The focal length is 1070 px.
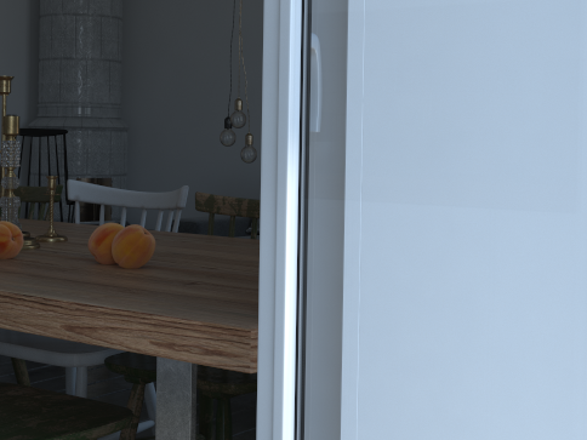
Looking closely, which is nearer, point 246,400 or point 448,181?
point 246,400

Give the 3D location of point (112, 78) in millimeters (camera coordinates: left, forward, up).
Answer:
(1307, 7594, 1023)

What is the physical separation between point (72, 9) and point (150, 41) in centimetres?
65

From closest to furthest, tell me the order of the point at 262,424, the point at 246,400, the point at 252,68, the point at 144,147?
the point at 262,424, the point at 246,400, the point at 252,68, the point at 144,147

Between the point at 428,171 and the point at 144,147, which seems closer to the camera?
the point at 144,147

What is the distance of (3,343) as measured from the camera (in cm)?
272

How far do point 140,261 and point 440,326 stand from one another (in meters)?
14.8

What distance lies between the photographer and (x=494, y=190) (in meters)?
16.9

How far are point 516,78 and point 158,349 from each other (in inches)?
627

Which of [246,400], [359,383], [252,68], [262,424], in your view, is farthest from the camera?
[359,383]

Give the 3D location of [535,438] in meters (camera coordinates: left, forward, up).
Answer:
(-3.60, 16.43, -3.24)

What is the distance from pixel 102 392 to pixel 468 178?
13.3 meters

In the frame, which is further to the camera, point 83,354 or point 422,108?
point 422,108

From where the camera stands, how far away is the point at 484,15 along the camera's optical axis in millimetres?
16760

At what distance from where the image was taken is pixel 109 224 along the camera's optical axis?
2.17m

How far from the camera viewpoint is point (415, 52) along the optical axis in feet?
54.8

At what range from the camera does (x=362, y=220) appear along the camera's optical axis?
16.6 m

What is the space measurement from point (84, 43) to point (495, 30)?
1059 centimetres

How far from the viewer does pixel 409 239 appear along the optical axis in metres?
16.7

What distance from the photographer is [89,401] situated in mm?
2147

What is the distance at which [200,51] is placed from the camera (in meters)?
7.51

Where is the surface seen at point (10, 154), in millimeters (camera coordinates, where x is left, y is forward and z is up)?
(651, 2421, 150)

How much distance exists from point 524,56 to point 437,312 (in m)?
4.23
